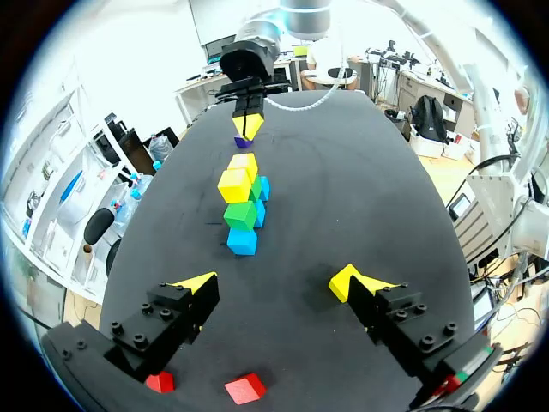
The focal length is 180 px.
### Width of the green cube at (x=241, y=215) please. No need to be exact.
41 mm

